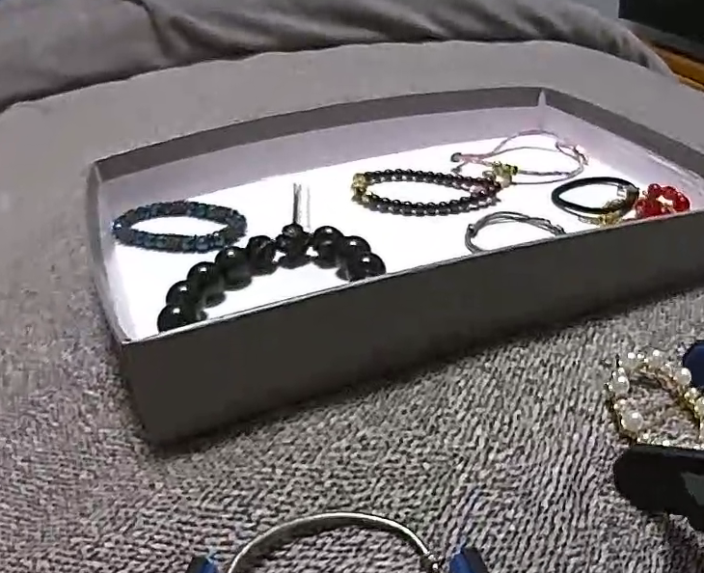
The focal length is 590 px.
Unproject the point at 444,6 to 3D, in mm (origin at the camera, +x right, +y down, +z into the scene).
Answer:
(131, -413, 790)

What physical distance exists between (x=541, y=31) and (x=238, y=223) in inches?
29.50

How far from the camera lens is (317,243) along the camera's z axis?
23.9 centimetres

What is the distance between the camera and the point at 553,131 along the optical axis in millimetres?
385

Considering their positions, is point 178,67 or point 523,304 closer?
point 523,304

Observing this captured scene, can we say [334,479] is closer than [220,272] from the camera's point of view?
Yes

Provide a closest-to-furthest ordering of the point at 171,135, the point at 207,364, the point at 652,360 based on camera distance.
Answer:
the point at 207,364
the point at 652,360
the point at 171,135

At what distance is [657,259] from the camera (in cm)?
20.7

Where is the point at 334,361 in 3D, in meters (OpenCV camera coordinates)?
(-0.005, 0.021, 0.164)

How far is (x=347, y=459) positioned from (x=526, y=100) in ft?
1.03

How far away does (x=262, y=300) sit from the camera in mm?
222

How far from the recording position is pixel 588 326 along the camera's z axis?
0.19 meters

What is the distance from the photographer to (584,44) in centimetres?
84.4

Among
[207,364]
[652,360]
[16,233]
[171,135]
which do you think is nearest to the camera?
[207,364]

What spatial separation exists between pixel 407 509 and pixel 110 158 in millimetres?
243

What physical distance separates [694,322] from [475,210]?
0.12 metres

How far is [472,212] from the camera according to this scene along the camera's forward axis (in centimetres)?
28.3

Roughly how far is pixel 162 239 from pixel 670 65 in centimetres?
140.8

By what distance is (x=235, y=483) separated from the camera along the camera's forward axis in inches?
5.55

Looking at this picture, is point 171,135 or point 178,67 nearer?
point 171,135

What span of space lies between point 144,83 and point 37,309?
0.49 m

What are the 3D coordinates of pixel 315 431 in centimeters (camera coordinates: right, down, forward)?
(-1.0, 3.9, 15.5)

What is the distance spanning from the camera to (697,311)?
20.8 centimetres
